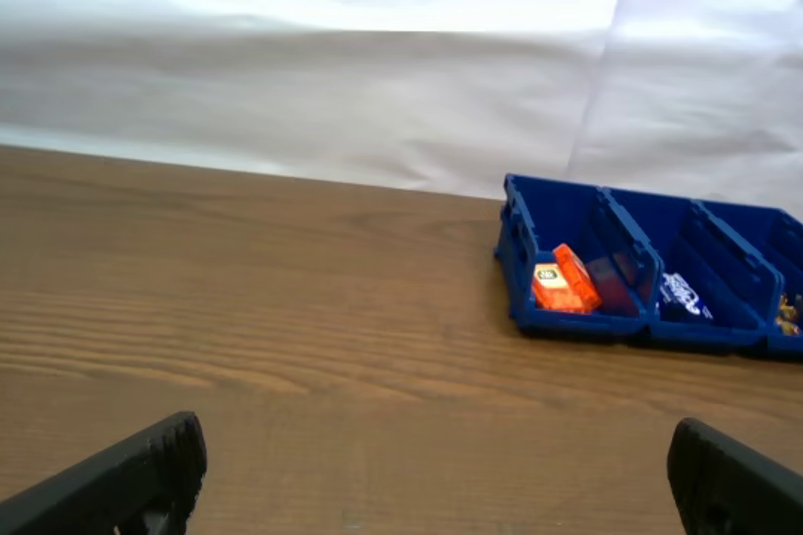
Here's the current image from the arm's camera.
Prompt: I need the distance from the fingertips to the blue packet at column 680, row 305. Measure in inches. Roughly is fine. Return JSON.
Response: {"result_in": 15}

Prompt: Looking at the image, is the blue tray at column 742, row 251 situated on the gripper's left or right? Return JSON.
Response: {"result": "right"}

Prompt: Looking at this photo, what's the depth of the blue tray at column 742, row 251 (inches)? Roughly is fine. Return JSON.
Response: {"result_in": 16}

